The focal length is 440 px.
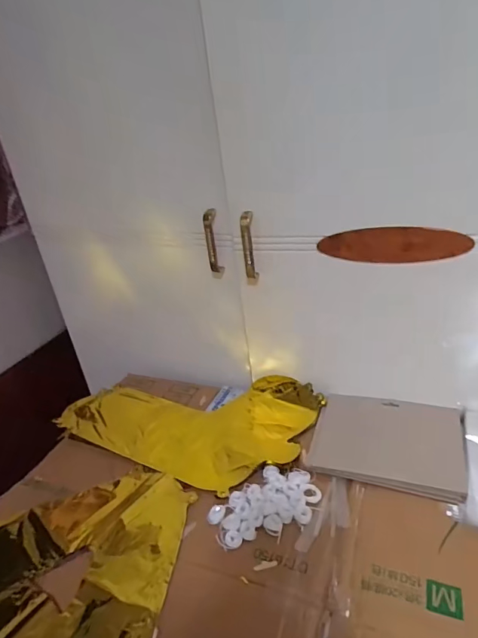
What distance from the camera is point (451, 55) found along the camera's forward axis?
0.640m

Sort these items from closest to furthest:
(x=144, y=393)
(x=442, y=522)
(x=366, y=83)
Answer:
(x=442, y=522)
(x=366, y=83)
(x=144, y=393)

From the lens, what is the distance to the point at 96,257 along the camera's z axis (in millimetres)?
948

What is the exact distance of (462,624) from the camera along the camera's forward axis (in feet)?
1.390

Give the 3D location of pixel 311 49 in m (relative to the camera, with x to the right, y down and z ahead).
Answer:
(0.106, -0.394, 0.638)

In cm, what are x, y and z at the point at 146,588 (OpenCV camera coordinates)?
(-10.3, 29.9, 48.4)

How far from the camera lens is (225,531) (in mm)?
535

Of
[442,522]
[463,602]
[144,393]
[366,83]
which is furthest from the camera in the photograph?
[144,393]

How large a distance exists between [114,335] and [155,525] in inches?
22.22

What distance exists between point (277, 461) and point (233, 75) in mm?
543

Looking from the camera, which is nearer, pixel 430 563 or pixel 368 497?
pixel 430 563

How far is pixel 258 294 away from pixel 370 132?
314mm

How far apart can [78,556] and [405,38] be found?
0.831 meters

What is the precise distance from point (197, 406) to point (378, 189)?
482mm

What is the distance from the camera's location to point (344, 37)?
638 millimetres

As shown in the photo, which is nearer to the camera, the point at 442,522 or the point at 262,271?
the point at 442,522

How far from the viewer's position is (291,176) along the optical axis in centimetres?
69.4

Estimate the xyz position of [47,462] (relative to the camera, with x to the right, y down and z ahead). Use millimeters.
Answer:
(-299, 225, 683)

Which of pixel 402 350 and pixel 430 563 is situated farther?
pixel 402 350

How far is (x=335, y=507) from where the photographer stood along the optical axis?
1.801 ft

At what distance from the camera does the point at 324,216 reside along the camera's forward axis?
28.54 inches

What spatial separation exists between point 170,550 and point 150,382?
37.7cm

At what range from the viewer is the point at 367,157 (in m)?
0.707
